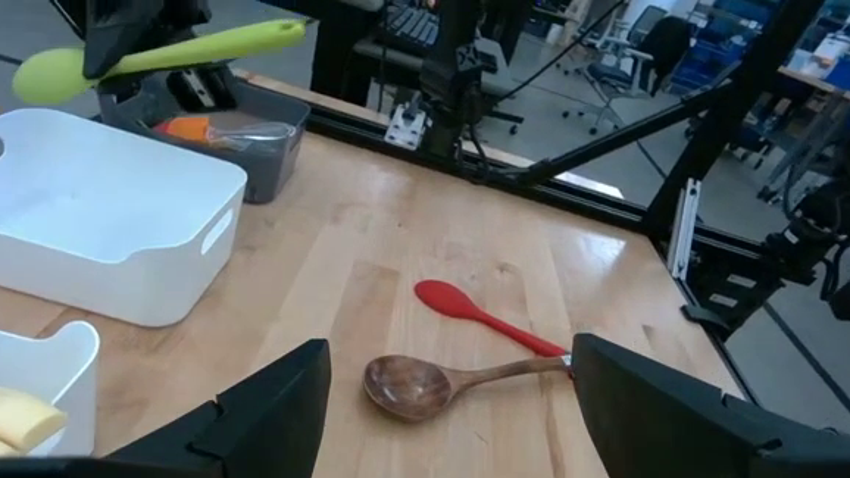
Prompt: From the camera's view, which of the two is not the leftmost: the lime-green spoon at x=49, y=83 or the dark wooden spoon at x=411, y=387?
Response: the dark wooden spoon

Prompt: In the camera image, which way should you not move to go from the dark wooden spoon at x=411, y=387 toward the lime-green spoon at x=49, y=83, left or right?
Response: right

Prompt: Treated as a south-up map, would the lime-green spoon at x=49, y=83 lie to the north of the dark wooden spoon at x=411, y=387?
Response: no

